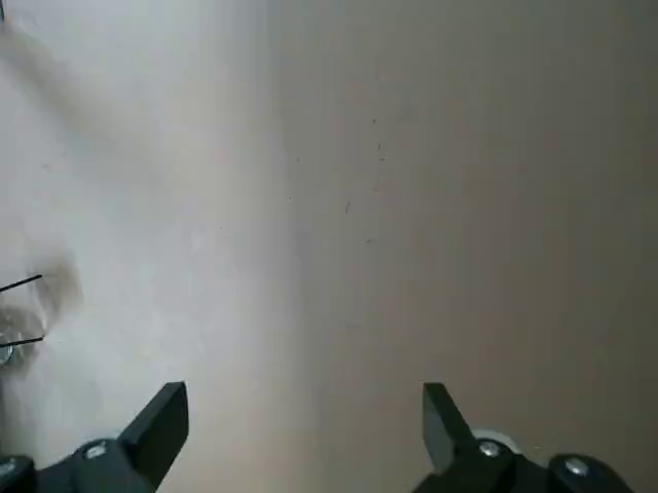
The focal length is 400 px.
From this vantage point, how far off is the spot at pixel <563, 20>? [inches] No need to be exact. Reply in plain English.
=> Its depth is about 20 inches.
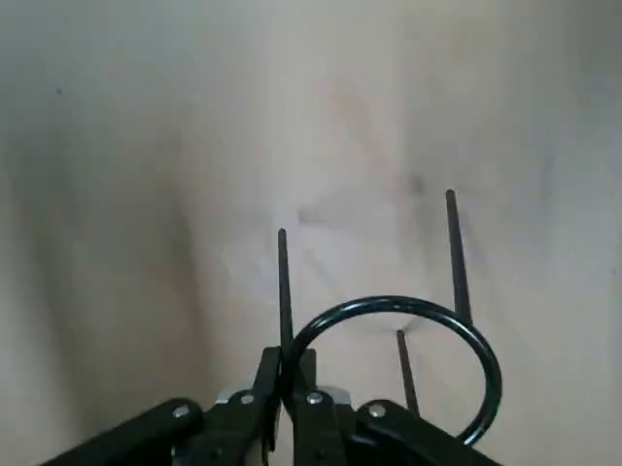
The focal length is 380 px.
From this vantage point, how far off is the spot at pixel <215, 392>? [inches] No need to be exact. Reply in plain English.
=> Its depth is about 12 inches.
